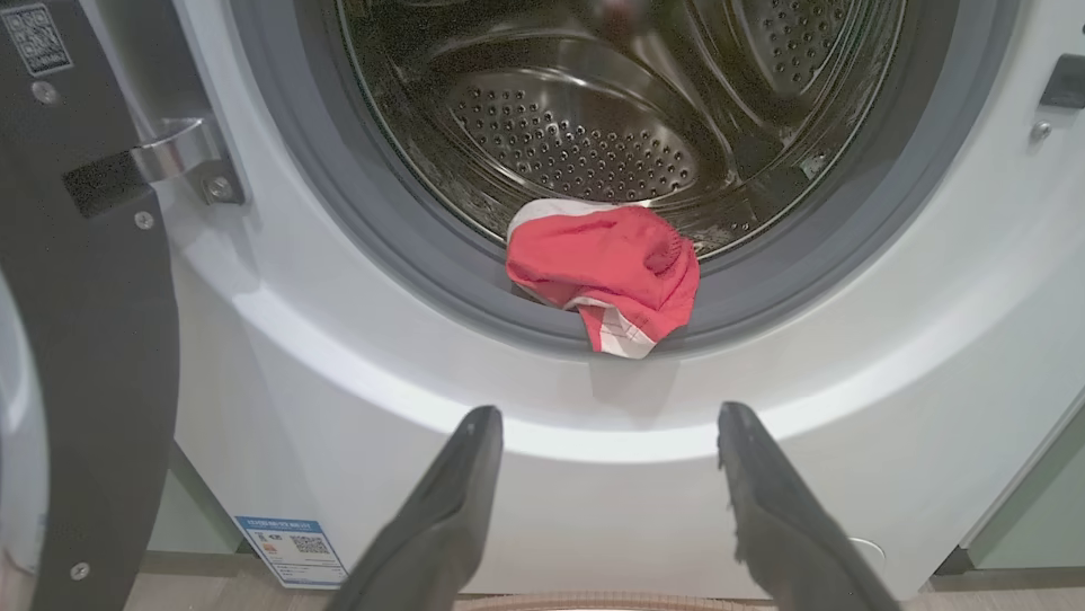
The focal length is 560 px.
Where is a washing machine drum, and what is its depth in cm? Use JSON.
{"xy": [736, 95], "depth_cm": 59.3}
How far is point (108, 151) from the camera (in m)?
0.22
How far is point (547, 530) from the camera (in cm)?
44.8
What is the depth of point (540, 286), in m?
0.33
